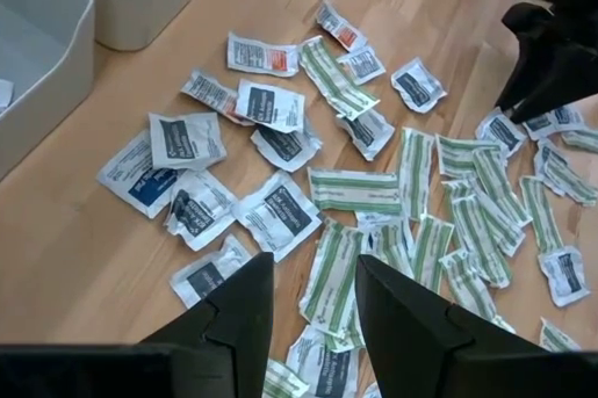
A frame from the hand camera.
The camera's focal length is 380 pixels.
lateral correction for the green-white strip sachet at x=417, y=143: right
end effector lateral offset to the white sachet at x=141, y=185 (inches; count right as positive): -4.3
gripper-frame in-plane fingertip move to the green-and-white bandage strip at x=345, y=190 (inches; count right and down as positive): 1.5, 1.3
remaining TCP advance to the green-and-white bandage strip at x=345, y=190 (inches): 8.0
